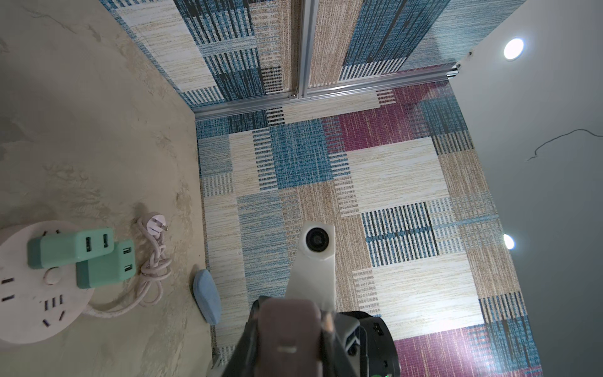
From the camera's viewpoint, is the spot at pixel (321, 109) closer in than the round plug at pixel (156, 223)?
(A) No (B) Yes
(A)
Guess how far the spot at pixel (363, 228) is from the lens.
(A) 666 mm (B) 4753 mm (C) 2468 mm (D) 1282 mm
(A)
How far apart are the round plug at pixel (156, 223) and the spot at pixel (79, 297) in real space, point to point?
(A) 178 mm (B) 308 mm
(A)
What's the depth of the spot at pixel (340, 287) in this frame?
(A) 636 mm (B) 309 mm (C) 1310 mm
(A)
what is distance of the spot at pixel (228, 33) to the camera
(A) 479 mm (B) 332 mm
(A)
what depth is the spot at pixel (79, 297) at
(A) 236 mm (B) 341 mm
(A)
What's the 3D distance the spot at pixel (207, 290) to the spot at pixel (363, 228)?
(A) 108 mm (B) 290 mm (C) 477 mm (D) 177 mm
(C)
